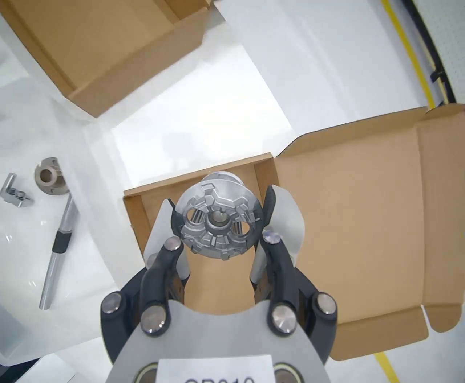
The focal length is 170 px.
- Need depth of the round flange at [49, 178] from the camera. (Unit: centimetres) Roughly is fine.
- The round flange at [49, 178] is at a depth of 25 centimetres.
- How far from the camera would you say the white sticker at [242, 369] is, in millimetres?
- The z-distance from the camera to the white sticker at [242, 369] is 47 millimetres.
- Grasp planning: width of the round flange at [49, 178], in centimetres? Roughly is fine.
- The round flange at [49, 178] measures 4 centimetres across.
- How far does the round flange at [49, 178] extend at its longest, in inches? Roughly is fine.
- Measured along its longest side, the round flange at [49, 178] is about 2 inches.
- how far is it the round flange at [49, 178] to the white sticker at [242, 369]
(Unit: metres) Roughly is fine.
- As the crow flies, the round flange at [49, 178] to the white sticker at [242, 369] is 0.34 metres.
